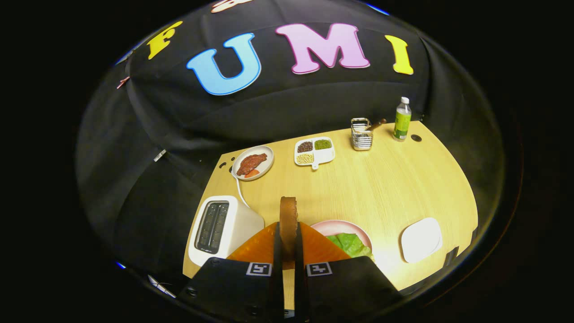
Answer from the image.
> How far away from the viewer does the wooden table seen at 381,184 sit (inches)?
roughly 15.5 inches
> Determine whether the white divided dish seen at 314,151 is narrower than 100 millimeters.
no
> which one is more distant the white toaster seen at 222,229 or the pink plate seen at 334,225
the pink plate
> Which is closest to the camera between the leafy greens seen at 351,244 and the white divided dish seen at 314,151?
the leafy greens
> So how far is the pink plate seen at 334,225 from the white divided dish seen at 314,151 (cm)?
roughly 33.4 centimeters
